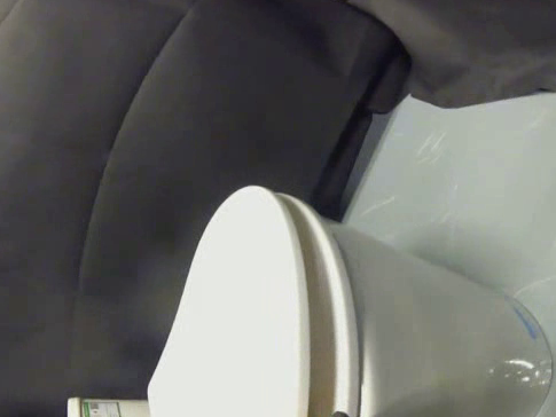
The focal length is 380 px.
Range to the point at (404, 219)?
(a) 186.6 centimetres (b) 63.2 centimetres (c) 108.6 centimetres
-> b
Please report the distance between the lens and the point at (243, 158).
(a) 50.3 centimetres (b) 33.9 centimetres (c) 111.0 centimetres (d) 74.8 centimetres
-> d
Between the point at (243, 158) and the point at (554, 118), what's the distance?
(a) 56.0 centimetres (b) 86.5 centimetres
-> a
Compare the depth of the point at (169, 42) and the point at (554, 118); which is closer to the camera?
(a) the point at (554, 118) (b) the point at (169, 42)
-> a
Depth check: which is nearer the camera, the point at (205, 205) or the point at (484, 201)?
(a) the point at (484, 201) (b) the point at (205, 205)
-> a
How far away does the point at (136, 219) sit from the point where this was shot?
(a) 71.2 centimetres (b) 33.5 centimetres (c) 7.4 centimetres (d) 15.7 centimetres
-> a
